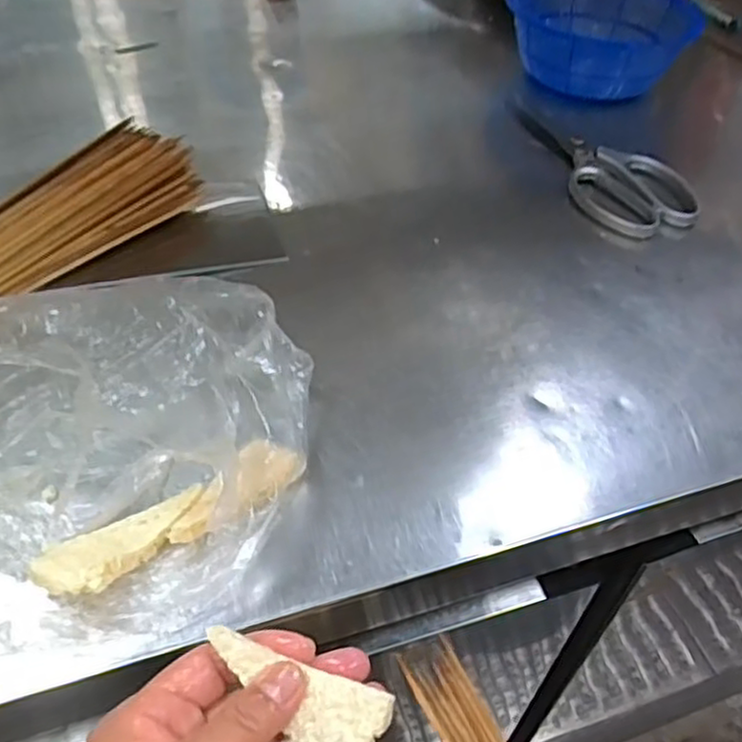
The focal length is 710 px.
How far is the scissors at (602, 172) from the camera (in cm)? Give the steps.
Edges: (521, 125), (694, 193)
Actual size parallel to the image plane ≈ 15.4 cm
Size in the image = √((694 - 521)² + (193 - 125)²) = 186 px
Distance = focal length × actual size / size in the image = 710 × 15.4 / 186 = 58.8 cm
